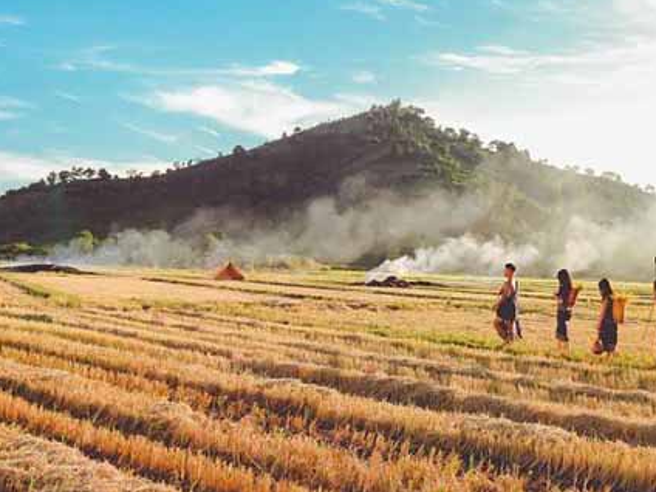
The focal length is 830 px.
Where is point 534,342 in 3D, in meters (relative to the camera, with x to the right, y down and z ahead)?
(5.78, 2.71, 22.98)

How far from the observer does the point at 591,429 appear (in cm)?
1069

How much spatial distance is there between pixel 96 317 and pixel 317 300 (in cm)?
1932

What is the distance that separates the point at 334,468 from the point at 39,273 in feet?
197

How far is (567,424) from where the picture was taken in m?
10.9

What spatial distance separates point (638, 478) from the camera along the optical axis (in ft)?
26.9

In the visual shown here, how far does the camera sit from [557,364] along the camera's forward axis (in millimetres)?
17499

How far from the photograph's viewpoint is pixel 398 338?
74.8ft

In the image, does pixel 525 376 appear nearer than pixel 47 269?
Yes

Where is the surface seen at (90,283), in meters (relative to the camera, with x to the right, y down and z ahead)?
(-13.78, 2.21, 48.80)

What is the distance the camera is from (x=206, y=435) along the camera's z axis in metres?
9.28

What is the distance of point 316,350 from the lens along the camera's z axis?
18.5 meters

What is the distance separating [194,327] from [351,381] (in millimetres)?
10299

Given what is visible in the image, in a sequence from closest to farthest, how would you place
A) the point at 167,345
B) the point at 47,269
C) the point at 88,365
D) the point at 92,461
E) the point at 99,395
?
the point at 92,461
the point at 99,395
the point at 88,365
the point at 167,345
the point at 47,269

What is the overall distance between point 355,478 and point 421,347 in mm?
12222

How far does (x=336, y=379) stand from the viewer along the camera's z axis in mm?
14271

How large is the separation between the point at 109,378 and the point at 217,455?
5.01 m

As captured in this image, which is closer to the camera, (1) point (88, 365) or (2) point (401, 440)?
(2) point (401, 440)

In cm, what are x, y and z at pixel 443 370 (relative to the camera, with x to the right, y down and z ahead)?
(222, 240, 1586)

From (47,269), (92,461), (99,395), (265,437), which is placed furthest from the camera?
(47,269)

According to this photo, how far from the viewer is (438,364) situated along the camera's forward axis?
16.6 m

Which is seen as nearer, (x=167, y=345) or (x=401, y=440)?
(x=401, y=440)

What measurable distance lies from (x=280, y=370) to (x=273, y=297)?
3055 cm
